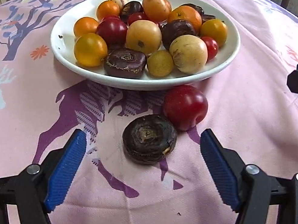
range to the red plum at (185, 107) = 5.8 in.
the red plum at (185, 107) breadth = 1.4 in.
